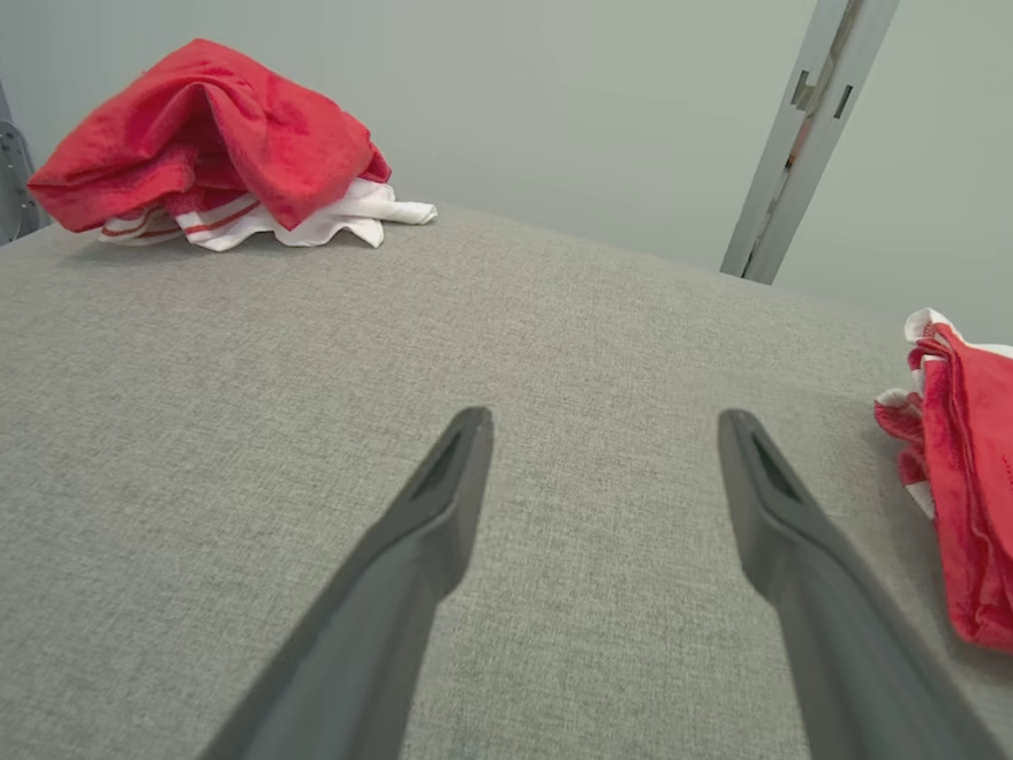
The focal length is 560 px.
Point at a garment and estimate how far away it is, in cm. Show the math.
Pixel: (216, 228)
Endpoints: (109, 219), (435, 211)
Size in the image = √((435 − 109)² + (219 − 211)²) = 326 px
Physical size ≈ 18.4 cm
Depth = focal length × physical size ÷ size in the image = 560 × 18.4 ÷ 326 = 31.6 cm
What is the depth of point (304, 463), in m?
0.21
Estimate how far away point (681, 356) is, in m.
0.31
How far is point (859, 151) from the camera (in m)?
0.65
